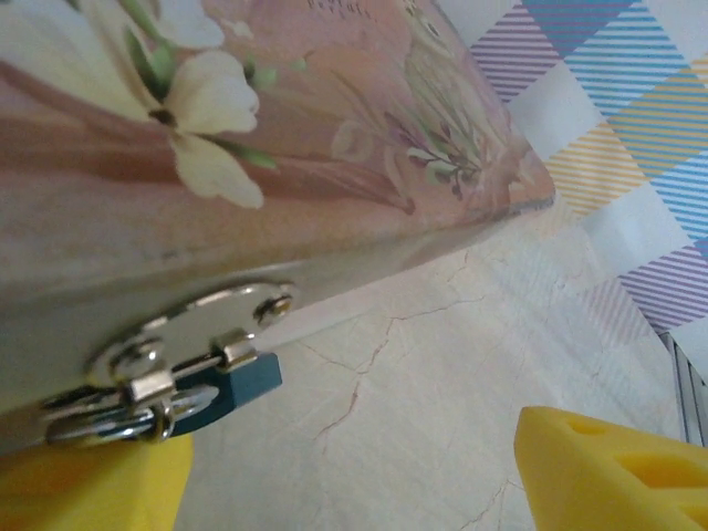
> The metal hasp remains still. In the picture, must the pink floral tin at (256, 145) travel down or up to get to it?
down
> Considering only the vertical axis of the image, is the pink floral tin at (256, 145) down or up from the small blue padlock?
up
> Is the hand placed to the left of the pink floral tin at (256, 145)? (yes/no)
no
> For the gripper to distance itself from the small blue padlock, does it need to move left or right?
right
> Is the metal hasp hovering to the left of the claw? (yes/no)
yes
